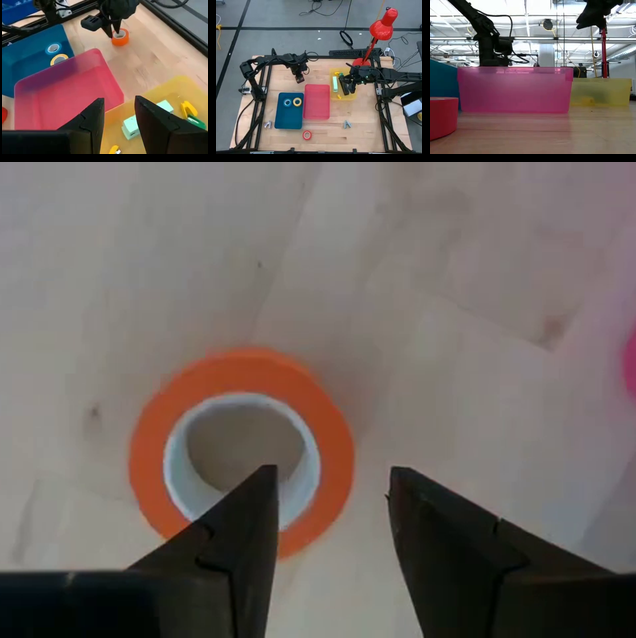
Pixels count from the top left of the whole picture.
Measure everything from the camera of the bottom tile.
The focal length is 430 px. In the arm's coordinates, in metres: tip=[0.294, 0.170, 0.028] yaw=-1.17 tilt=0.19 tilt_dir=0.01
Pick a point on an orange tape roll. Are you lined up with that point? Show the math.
Orange tape roll: at (162, 445)
Going straight down, the gripper lands at: (323, 464)
Offset right in the picture ≈ -0.045 m
Offset up in the picture ≈ 0.006 m
Picture right, in the arm's axes = (cos(yaw), sin(yaw)) = (cos(-1.17), sin(-1.17)) = (0.390, -0.921)
Picture up, in the arm's axes = (-sin(yaw), cos(yaw)) = (0.921, 0.390)
Move = offset right × picture right + offset up × picture up = -0.045 × (0.390, -0.921) + 0.006 × (0.921, 0.390) = (-0.012, 0.044) m
Target = tip + move = (0.294, 0.170) + (-0.012, 0.044) = (0.282, 0.214) m
Length of the move = √((-0.012)² + 0.044²) = 0.046 m
Lined up (within 0.02 m)? 0.046 ≥ 0.02, so no
